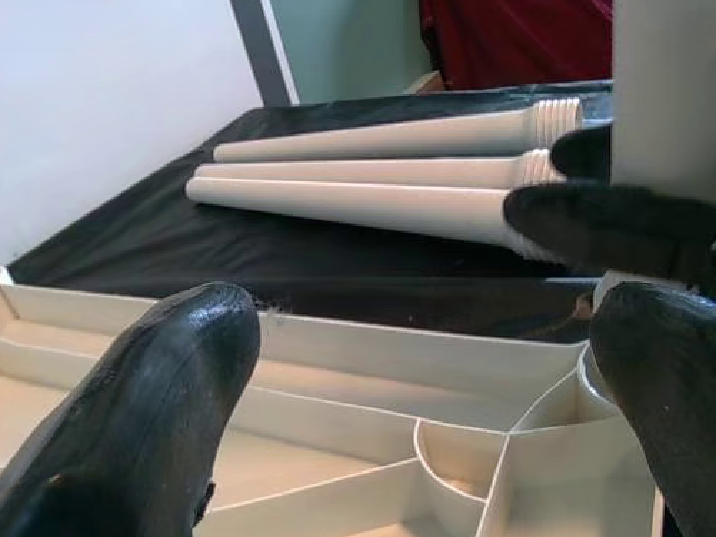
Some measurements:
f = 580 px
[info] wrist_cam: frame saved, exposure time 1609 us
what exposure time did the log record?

1609 us

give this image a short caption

three pale threaded rods on a black surface behind a divided tray.

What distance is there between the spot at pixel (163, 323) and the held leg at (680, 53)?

5.2in

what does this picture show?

black gripper fingers are over a pale compartment tray, with three off-white tapered rods with threaded ends lying on a black surface behind it.

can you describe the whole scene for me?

a cream tray split into compartments sits in front, with dark gripper fingers reaching in from both sides and a pale object at the right edge. behind it, three off-white tapered pieces with threaded ends lie side by side on a black covering. there's a white panel on the left and some dark red fabric in the background.

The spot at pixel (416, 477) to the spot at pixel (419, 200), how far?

8.4in

